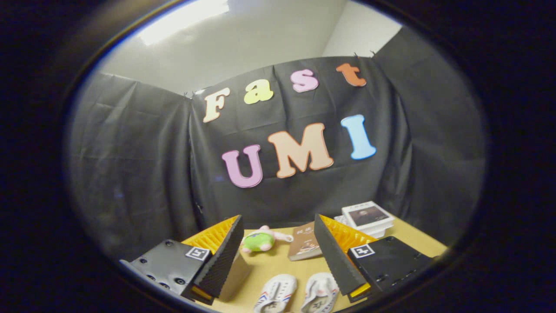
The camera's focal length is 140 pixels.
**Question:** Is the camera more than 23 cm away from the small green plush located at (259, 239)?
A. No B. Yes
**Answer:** B

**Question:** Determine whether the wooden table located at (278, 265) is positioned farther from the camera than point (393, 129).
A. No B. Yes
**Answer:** A

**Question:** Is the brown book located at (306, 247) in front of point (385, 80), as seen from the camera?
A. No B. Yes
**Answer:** B

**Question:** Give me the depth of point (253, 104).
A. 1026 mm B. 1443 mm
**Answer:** A

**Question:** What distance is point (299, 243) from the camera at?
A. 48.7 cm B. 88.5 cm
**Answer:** A

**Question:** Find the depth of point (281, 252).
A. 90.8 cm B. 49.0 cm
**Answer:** B

